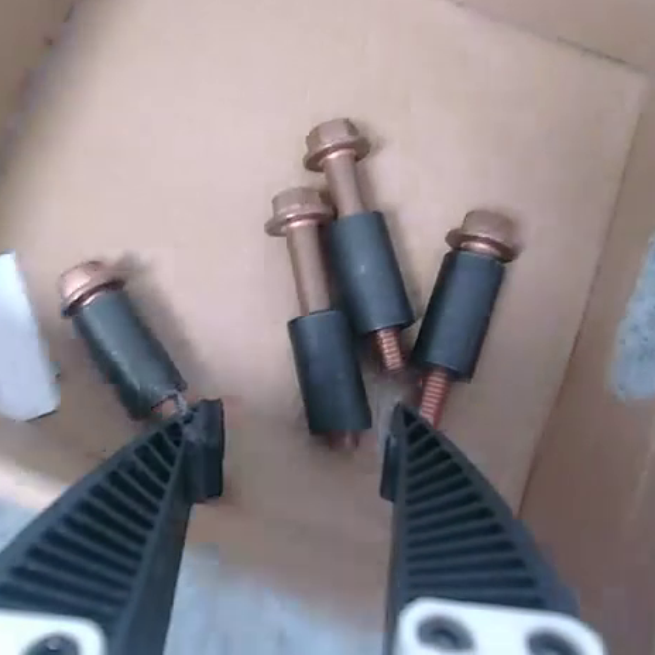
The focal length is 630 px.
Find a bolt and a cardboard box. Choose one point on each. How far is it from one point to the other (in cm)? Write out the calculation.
Bolt: at (299, 209), depth: about 18.6 cm
Cardboard box: at (133, 131), depth: about 20.3 cm
Offset in the image plane: about 5.9 cm
Depth offset = 20.3 - 18.6 = 1.7 cm
Straight-line distance = sqrt(offset in the image plane^2 + depth offset^2) = sqrt(5.9^2 + 1.7^2) = 6.1 cm
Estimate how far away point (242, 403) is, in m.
0.189
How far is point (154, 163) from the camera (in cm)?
20.2
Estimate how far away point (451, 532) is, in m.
0.093
